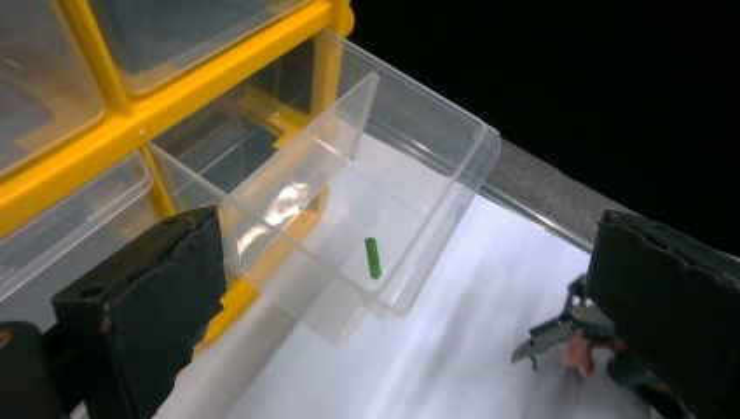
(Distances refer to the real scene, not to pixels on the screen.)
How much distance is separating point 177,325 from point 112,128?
9.1cm

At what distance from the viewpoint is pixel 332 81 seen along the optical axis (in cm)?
23.1

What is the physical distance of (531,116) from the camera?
3.945 feet

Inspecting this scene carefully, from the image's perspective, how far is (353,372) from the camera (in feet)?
0.984

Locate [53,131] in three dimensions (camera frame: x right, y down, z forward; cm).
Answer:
(-9.6, -2.4, 11.4)

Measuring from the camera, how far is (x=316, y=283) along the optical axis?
149 millimetres

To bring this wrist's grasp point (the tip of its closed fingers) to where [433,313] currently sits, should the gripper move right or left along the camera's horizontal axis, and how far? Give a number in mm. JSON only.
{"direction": "right", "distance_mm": 47}

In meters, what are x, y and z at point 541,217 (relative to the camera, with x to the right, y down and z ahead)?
(0.562, 0.024, 1.236)

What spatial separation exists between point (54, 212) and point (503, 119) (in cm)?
130.4

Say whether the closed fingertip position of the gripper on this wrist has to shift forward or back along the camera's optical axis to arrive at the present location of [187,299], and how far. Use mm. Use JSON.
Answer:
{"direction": "back", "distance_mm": 38}

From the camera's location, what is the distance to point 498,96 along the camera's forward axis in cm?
121.9

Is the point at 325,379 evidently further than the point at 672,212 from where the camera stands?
No

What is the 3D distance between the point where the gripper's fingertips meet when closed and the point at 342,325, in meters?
0.073

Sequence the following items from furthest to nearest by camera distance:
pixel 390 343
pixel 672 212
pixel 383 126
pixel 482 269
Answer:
1. pixel 672 212
2. pixel 482 269
3. pixel 390 343
4. pixel 383 126

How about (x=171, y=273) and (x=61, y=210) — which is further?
(x=61, y=210)

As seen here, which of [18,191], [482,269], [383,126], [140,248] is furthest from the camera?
[482,269]

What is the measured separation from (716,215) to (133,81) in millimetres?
1485

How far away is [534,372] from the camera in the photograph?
0.325m

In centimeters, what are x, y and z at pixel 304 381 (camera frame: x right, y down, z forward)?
(-5.0, 13.2, 29.0)

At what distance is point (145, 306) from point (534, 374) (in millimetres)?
341

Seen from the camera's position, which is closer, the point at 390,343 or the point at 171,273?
the point at 171,273

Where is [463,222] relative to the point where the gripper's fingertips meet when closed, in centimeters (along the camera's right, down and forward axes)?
(9.0, 0.6, 29.2)

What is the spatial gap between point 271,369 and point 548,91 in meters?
1.130

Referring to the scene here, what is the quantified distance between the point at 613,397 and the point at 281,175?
342mm

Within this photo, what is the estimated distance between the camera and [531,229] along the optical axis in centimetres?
41.5

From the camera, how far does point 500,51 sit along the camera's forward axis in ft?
3.644

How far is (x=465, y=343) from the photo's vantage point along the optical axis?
32.9 cm
